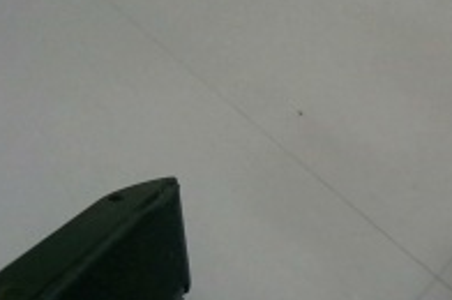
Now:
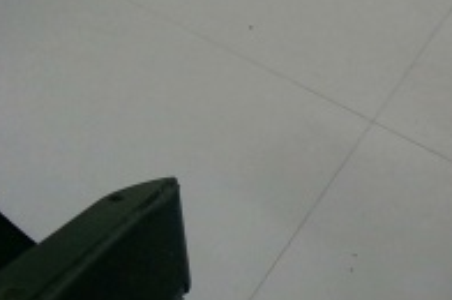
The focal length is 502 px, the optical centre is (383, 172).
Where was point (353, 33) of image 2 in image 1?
[426, 149]
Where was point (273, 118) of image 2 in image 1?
[313, 242]
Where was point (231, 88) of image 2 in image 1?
[267, 189]
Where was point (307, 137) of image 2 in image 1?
[353, 278]
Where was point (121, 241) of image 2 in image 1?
on the gripper
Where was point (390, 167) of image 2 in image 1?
out of view
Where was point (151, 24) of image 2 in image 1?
[181, 79]
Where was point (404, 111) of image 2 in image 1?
out of view
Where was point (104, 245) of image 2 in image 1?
on the gripper
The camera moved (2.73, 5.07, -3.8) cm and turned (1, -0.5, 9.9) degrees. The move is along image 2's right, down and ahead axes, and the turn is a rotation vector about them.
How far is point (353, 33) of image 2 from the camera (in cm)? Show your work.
In image 1: (426, 149)
Lens distortion: small
Corrected for the turn = (426, 149) rotated by (-1, 0.5, -9.9) degrees = (427, 150)
Parallax in y = 150 - 33 = 117 px
Pixels from centre = 150 - 172 = -22 px
Depth = (focal length * move down - pixels from centre * move ahead) / parallax = (502 * 5.07 - (-22) * (-3.8)) / 117 = (2545.14 - 83.6) / 117 = 2461.54 / 117 = 21.0 cm
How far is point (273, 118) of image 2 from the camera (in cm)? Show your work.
In image 1: (313, 242)
Lens distortion: small
Corrected for the turn = (313, 242) rotated by (-1, 0.5, -9.9) degrees = (331, 261)
Parallax in y = 261 - 118 = 143 px
Pixels from centre = 261 - 172 = 89 px
Depth = (focal length * move down - pixels from centre * move ahead) / parallax = (502 * 5.07 - 89 * (-3.8)) / 143 = (2545.14 - (-338.2)) / 143 = 2883.34 / 143 = 20.2 cm
